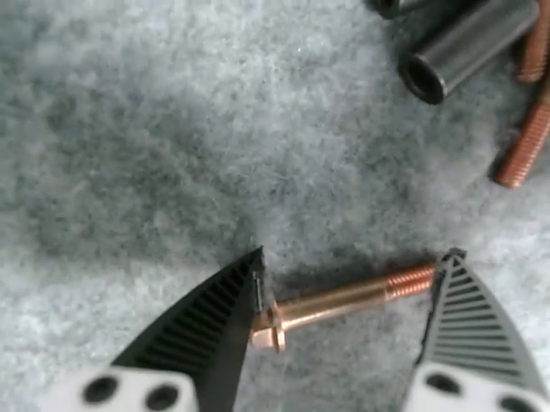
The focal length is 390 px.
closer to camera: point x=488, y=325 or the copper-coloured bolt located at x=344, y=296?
Weighing point x=488, y=325 against the copper-coloured bolt located at x=344, y=296 for camera distance, the nearer is point x=488, y=325.
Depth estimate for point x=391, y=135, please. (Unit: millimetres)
Judging by eye, point x=391, y=135 is 125 mm from the camera.
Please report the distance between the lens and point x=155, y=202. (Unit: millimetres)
Looking through the camera, point x=155, y=202 is about 116 mm away.
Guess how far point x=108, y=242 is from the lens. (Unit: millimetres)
From the viewpoint of this photo, point x=108, y=242 is 116 mm away.
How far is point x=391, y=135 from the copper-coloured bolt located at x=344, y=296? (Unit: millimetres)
The segment joining point x=391, y=135 and the copper-coloured bolt located at x=344, y=296 has a length of 55 mm.
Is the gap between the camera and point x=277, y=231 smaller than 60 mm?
no
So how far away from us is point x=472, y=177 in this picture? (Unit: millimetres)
Point x=472, y=177 sits 134 mm from the camera.
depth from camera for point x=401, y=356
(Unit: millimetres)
The depth at point x=401, y=356 is 144 mm.
